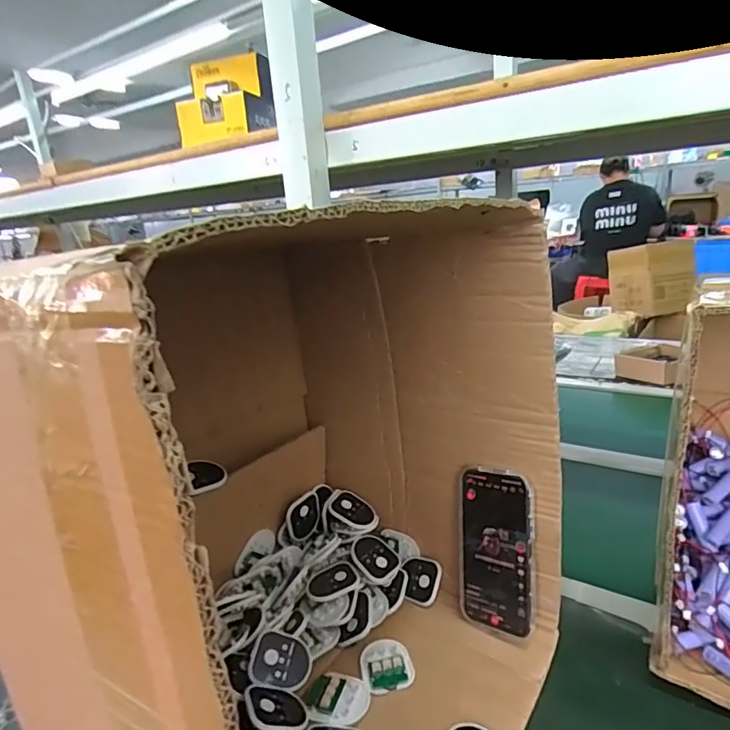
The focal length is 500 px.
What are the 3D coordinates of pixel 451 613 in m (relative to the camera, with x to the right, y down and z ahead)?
(0.094, 0.270, 0.546)

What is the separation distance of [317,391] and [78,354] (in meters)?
0.487

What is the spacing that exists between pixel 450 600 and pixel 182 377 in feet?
1.238

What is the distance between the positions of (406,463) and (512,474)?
14.2cm

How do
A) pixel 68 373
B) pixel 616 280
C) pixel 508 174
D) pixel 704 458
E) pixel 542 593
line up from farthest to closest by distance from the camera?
1. pixel 616 280
2. pixel 508 174
3. pixel 704 458
4. pixel 542 593
5. pixel 68 373

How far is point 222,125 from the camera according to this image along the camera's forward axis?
78.0 centimetres

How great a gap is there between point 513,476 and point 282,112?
0.476 metres

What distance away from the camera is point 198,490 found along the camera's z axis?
48.6 centimetres

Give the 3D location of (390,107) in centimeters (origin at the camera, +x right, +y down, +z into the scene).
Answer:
(2.8, -28.0, 54.8)

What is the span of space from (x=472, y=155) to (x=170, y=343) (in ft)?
2.868

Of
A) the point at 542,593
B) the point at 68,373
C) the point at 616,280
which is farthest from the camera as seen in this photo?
the point at 616,280

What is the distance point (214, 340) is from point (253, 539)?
0.756ft

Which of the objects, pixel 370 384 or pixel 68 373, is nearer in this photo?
pixel 68 373

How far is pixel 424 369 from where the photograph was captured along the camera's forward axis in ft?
1.827

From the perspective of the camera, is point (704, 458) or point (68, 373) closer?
point (68, 373)

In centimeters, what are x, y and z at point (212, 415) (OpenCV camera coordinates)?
(-16.6, 5.5, 54.9)

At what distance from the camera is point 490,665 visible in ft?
1.597

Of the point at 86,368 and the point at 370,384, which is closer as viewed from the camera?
the point at 86,368

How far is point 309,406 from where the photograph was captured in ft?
2.138

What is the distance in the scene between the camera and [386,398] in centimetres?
59.6

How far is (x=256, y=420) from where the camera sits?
1.965 feet

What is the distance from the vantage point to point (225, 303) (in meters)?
0.537

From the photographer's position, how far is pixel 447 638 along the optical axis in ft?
1.704
